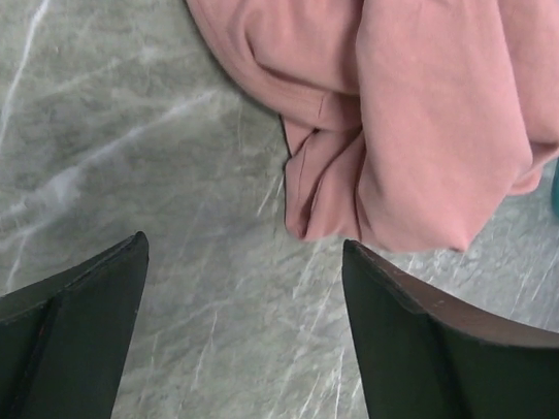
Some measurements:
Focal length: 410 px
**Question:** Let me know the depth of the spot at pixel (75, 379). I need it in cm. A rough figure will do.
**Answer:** 9 cm, roughly.

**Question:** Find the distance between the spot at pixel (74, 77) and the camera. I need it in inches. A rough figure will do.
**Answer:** Approximately 6 in.

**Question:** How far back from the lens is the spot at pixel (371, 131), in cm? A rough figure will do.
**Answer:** That's 17 cm.

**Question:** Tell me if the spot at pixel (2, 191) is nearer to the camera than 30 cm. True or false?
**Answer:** True.

